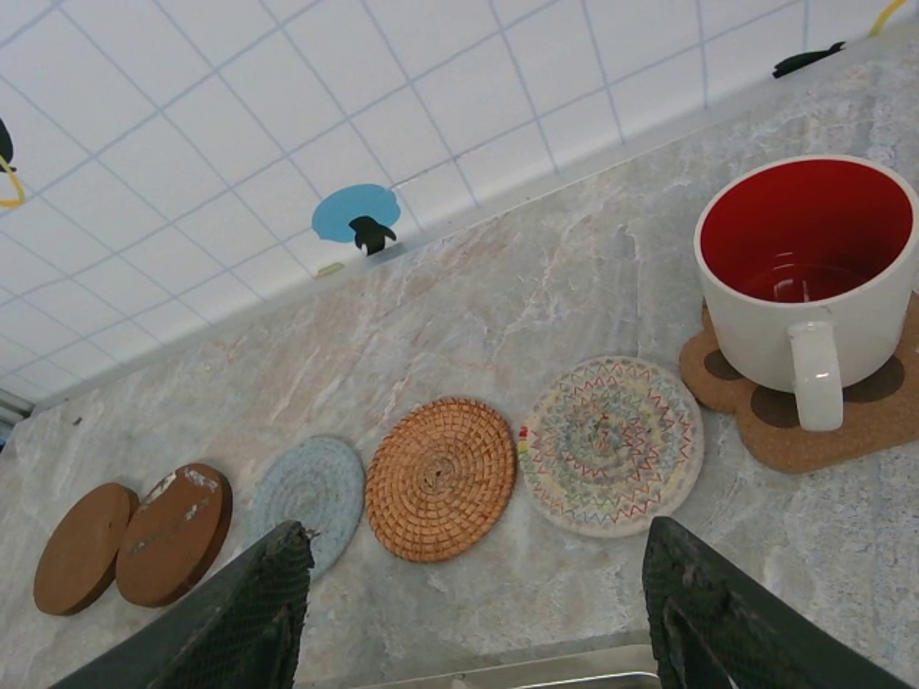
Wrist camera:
Input: Which side of the orange woven at (x=441, y=478), right or left in the camera view, faces away from the red-lined mug at (x=804, y=274)?
Output: left
Input: If the frame were rotated by one half-turn, where would the red-lined mug at (x=804, y=274) sit relative to the orange woven at (x=441, y=478), right or left?
Output: left
